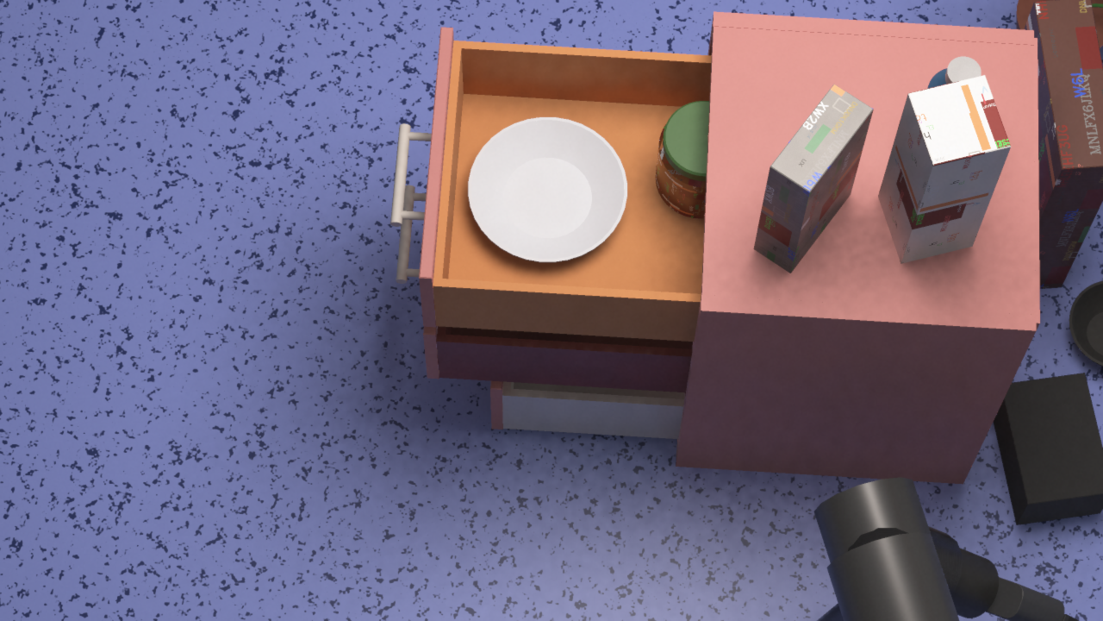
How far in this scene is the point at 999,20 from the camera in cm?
302.6

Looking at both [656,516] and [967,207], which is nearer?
[967,207]

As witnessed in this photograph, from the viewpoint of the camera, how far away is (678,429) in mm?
2790

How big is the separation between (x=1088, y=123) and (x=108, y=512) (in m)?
1.078

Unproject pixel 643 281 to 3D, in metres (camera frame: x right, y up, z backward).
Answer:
(0.088, 0.028, -2.578)

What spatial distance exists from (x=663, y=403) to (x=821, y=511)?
0.942ft

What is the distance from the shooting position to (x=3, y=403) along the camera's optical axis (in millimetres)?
2841

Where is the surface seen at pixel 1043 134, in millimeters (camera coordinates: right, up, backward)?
(492, 176, -2684)

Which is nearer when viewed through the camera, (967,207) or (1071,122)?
(967,207)

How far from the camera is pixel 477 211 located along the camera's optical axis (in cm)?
257.9

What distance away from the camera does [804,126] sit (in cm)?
229.4

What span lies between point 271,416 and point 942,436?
2.311ft

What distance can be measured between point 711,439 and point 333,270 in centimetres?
46.7

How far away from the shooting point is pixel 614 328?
8.330 feet

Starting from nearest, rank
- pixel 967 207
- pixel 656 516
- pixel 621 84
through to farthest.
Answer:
pixel 967 207 → pixel 621 84 → pixel 656 516

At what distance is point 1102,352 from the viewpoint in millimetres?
2870

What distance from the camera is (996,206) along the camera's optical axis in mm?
2462
